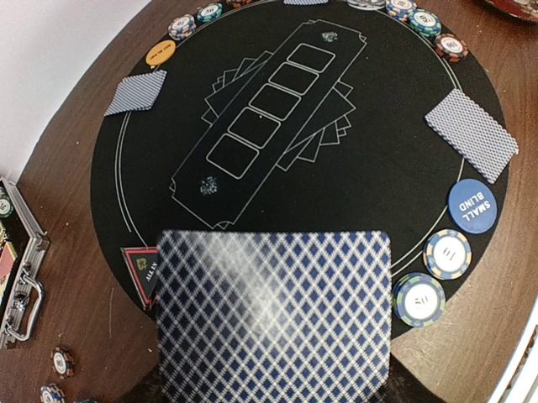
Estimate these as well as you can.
### How far are you from the blue diamond-backed playing card at pixel column 275, row 318? Measure from the fingertips. Report lengths in inches.
1.5

### What side-to-side motion aligns the claw with the blue button disc, in inches?
right 6.4

### how far is the blue button disc in front of gripper along the direction its pointing
Report lengths in inches.
4.9

